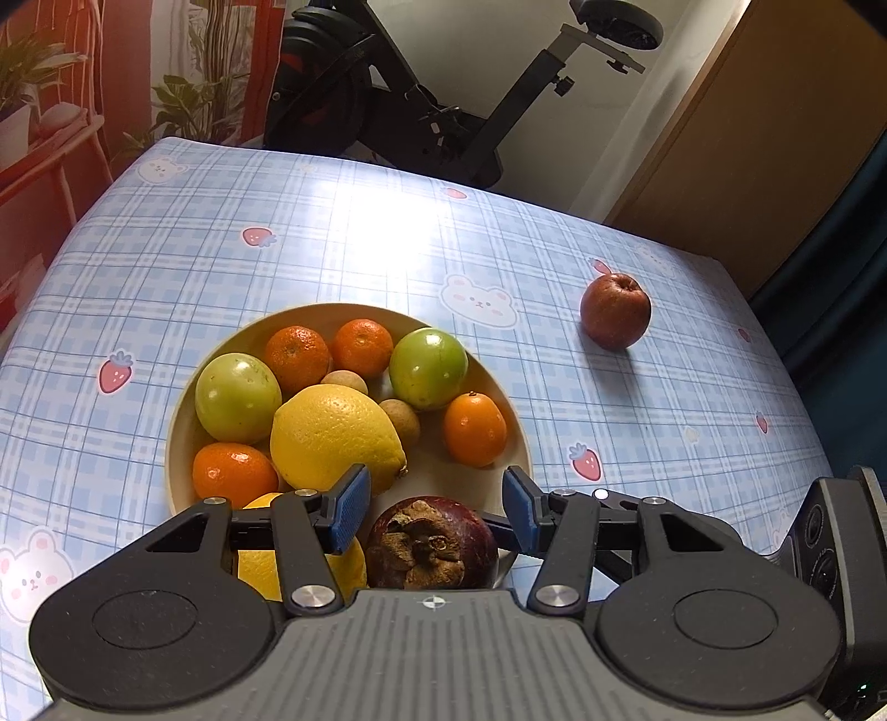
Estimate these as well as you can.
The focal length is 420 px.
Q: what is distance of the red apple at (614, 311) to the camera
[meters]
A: 0.285 m
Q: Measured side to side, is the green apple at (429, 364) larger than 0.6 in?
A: yes
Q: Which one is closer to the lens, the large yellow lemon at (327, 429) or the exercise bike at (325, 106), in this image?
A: the large yellow lemon
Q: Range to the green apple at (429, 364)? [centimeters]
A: 20.2 cm
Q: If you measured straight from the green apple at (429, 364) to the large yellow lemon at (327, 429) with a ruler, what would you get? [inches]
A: 2.5 in
